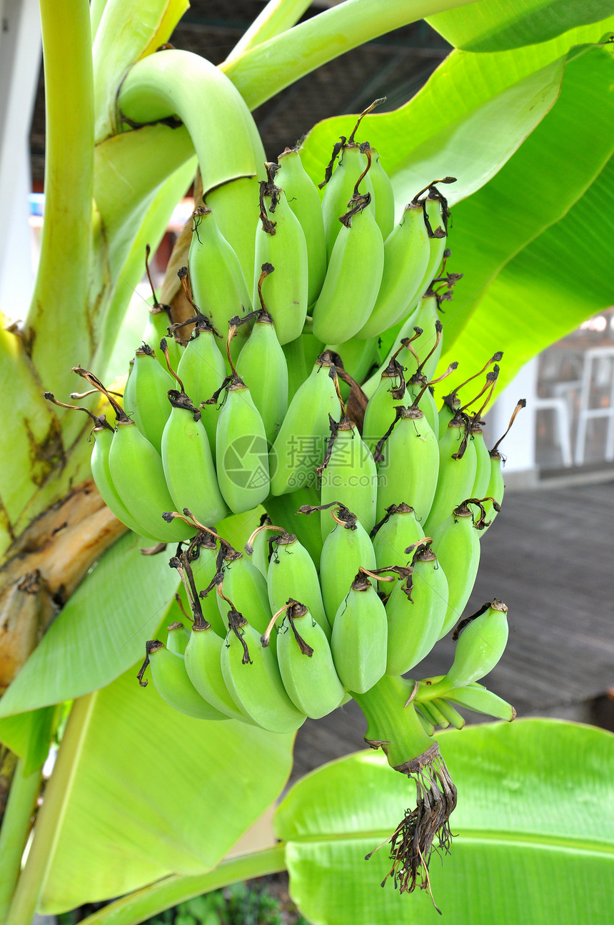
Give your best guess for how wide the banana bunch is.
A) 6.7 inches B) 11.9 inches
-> B
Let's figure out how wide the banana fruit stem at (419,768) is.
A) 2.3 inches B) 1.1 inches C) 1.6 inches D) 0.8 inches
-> C
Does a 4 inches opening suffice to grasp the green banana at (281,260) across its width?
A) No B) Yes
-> B
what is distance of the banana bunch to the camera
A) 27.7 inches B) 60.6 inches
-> A
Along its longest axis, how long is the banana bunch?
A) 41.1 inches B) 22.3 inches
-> B
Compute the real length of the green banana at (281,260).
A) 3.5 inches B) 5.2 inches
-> B
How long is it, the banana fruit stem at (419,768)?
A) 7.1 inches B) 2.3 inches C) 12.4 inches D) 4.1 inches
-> A
